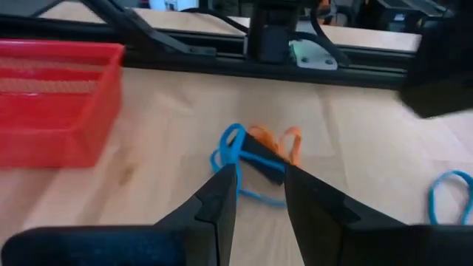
- Along the approach axis only, how far from the fingertips to the red basket located at x=61, y=74?
- roughly 5.7in
- Do I correct left or right to get aligned with the red basket located at x=61, y=74?
- left
